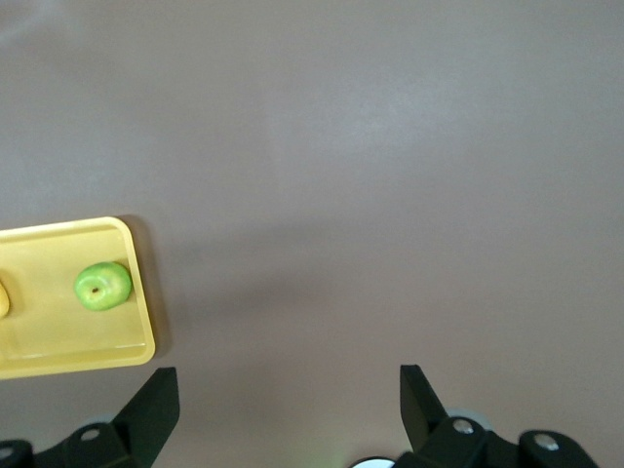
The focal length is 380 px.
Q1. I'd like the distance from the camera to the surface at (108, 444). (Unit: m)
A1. 0.099 metres

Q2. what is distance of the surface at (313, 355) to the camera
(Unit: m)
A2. 0.672 metres

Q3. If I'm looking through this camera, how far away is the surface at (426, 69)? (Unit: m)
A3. 0.577 metres

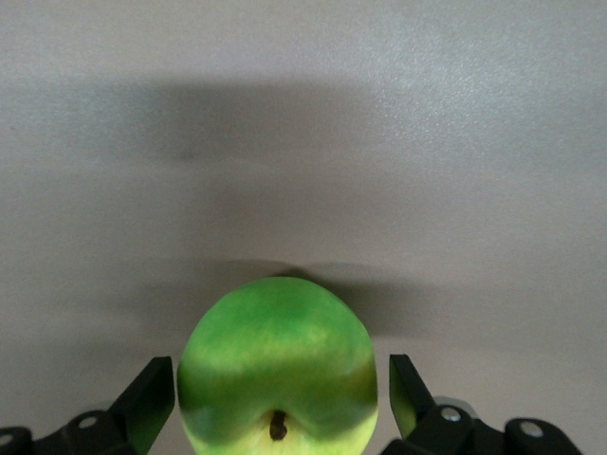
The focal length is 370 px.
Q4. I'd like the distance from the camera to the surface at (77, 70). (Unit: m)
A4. 0.154 metres

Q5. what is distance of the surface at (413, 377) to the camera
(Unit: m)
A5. 0.127 metres

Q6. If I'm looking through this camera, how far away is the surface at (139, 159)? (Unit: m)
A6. 0.164 metres

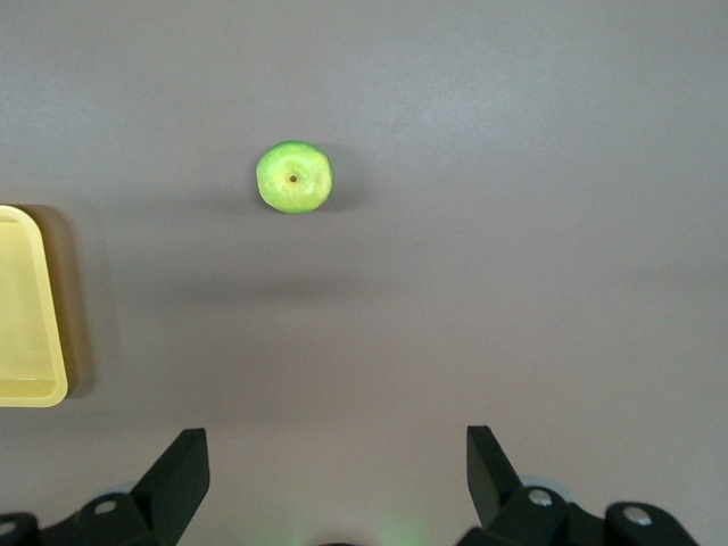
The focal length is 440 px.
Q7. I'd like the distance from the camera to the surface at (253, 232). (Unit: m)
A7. 0.536 metres

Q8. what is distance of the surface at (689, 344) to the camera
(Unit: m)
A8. 0.575 metres

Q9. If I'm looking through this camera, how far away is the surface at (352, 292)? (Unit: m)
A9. 0.557 metres

